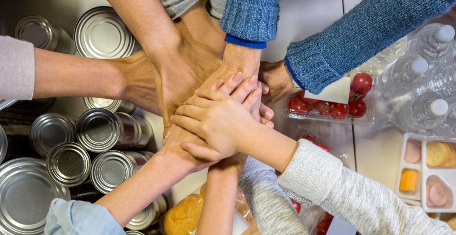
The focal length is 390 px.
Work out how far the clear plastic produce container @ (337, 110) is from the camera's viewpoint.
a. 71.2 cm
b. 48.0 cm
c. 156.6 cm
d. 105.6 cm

a

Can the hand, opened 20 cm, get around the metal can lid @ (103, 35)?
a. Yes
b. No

a

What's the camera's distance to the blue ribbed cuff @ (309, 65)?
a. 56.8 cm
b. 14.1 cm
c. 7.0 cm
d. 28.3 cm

a

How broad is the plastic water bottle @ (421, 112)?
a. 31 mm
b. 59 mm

b

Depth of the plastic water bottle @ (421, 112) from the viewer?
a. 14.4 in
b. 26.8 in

b

